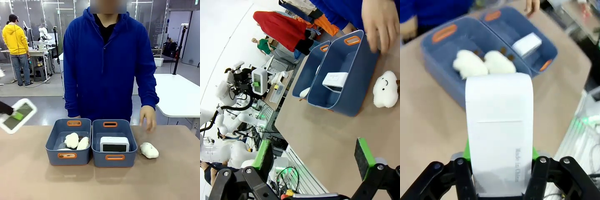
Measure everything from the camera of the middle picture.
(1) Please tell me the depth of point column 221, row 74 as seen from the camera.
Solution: ~351.5 cm
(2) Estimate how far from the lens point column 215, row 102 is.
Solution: ~338.8 cm
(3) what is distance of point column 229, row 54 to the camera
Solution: ~363.6 cm
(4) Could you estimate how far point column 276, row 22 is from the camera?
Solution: ~226.9 cm
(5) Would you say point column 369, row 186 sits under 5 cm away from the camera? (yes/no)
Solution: no
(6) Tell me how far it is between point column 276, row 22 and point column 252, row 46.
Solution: ~190.8 cm
